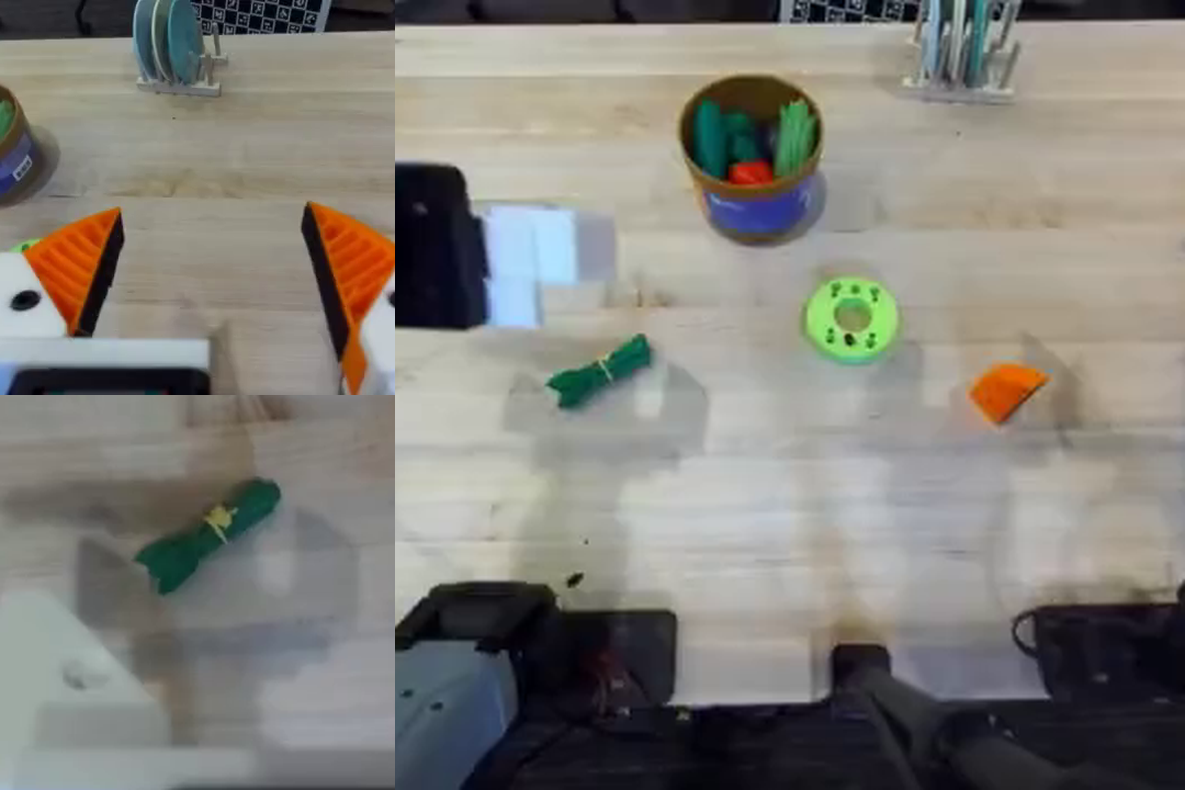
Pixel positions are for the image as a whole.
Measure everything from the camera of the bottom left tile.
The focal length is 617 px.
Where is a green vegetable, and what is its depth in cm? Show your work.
Position in the image: (209, 538)
Edges: (149, 575), (279, 486)
Size in the image = √((279 − 149)² + (575 − 486)²) = 158 px
Actual size ≈ 10.6 cm
Depth = focal length × actual size / size in the image = 617 × 10.6 / 158 = 41.4 cm
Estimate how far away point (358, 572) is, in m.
0.426
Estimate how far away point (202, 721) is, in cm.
40.9
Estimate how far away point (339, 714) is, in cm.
41.6
